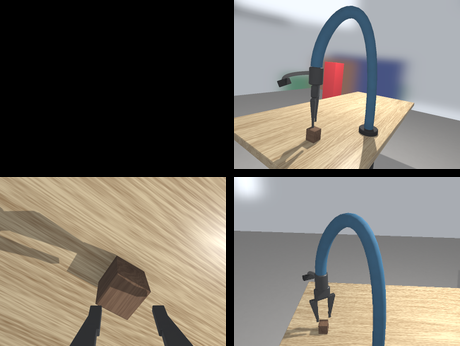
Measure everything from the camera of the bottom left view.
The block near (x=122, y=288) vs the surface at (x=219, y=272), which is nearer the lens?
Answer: The block near (x=122, y=288)
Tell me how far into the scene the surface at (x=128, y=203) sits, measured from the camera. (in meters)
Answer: 0.196 meters
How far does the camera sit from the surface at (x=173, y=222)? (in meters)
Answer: 0.204 meters
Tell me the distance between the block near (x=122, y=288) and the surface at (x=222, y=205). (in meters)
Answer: 0.133 meters
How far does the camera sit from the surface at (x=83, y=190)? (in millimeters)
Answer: 192 millimeters
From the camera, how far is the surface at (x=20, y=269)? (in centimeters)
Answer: 22.7 centimeters
